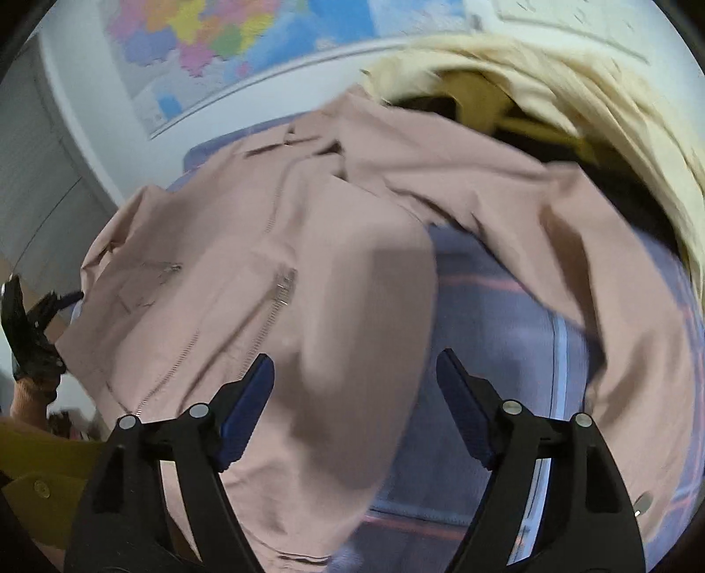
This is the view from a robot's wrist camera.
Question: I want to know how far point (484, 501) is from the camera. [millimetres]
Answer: about 39 mm

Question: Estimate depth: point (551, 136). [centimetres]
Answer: about 16.6 cm

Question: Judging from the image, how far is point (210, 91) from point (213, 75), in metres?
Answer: about 0.038 m

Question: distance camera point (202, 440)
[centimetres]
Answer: about 5.6 cm

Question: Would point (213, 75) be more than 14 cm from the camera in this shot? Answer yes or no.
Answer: yes

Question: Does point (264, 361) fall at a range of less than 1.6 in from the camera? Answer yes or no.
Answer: no

